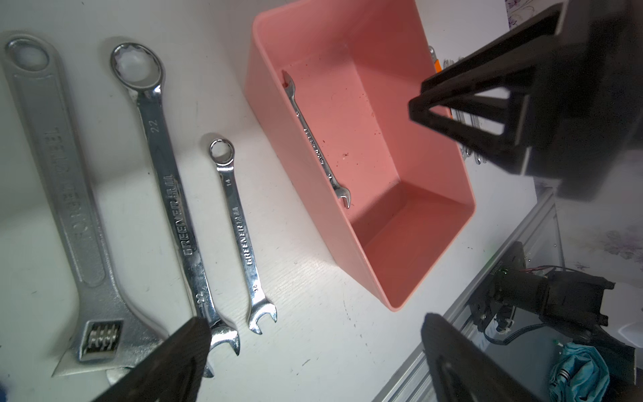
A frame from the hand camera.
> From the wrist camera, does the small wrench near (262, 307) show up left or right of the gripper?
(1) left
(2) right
1
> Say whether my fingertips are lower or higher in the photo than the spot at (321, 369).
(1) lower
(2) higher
2
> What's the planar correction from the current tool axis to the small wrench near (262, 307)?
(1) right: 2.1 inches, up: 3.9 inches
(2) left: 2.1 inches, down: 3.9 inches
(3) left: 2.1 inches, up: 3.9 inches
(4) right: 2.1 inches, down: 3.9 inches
2
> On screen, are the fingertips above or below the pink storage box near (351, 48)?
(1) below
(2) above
1
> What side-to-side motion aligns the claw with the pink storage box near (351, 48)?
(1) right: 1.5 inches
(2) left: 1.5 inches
1
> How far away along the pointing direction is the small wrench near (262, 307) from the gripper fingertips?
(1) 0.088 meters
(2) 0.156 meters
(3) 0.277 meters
1
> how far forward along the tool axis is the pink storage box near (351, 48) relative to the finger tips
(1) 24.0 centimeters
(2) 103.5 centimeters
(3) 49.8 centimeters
1
